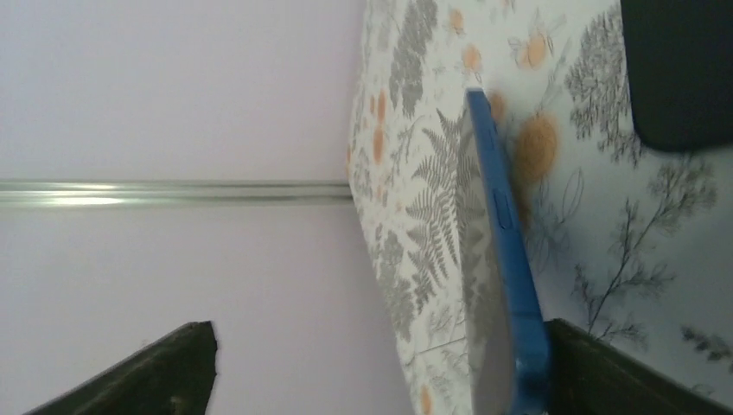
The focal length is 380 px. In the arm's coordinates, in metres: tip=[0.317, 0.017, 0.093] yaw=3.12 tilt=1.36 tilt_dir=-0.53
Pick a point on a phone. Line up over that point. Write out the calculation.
Phone: at (513, 385)
Going straight down, the gripper lands at: (647, 318)
Offset right in the picture ≈ 0.021 m, after correcting for the viewing angle (in raw pixels, the point is left of the landing spot)
Offset up in the picture ≈ -0.006 m
Picture right, in the arm's axes = (cos(yaw), sin(yaw)) = (cos(3.12), sin(3.12)) = (-1.000, 0.022)
Picture up, in the arm's axes = (-sin(yaw), cos(yaw)) = (-0.022, -1.000)
Move = offset right × picture right + offset up × picture up = 0.021 × (-1.000, 0.022) + (-0.006) × (-0.022, -1.000) = (-0.021, 0.006) m
Goal = tip + move = (0.317, 0.017) + (-0.021, 0.006) = (0.296, 0.023) m
Distance to move = √((-0.021)² + 0.006²) = 0.022 m
Lined up before the move (within 0.02 m)? 0.022 ≥ 0.02, so no
